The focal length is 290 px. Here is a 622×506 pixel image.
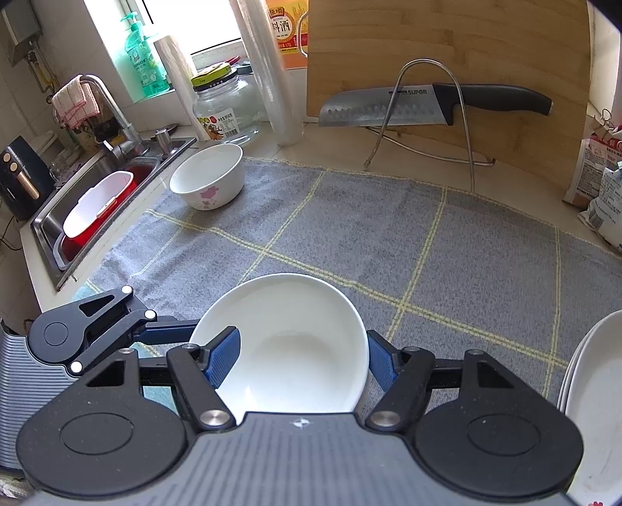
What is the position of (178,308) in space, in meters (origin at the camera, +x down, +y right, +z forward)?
(0.044, -0.128, 0.283)

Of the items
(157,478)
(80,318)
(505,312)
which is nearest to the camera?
(157,478)

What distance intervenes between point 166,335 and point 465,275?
0.244 meters

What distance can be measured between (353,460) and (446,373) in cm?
5.4

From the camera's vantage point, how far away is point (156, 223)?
0.392 meters

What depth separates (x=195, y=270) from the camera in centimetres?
30.9

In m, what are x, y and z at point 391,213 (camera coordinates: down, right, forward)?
(-0.056, 0.096, 0.292)

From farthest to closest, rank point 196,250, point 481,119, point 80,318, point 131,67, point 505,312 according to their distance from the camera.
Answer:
1. point 131,67
2. point 196,250
3. point 481,119
4. point 505,312
5. point 80,318

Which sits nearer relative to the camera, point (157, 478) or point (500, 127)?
point (157, 478)

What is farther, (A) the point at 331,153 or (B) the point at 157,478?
(A) the point at 331,153

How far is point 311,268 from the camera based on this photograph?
0.276m

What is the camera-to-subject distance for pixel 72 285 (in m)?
0.373

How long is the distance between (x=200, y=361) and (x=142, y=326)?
88mm

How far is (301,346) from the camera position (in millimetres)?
160

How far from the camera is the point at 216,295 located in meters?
0.284

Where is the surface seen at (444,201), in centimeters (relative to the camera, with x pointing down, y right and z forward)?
(-7.1, 15.9, 28.5)

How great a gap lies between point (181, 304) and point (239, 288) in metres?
0.152

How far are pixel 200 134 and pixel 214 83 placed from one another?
0.528 ft

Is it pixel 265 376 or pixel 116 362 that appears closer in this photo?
pixel 116 362

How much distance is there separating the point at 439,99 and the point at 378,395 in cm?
28.4

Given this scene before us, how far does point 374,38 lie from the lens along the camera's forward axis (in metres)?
0.250

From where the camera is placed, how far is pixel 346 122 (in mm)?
333

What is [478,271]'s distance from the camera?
228mm
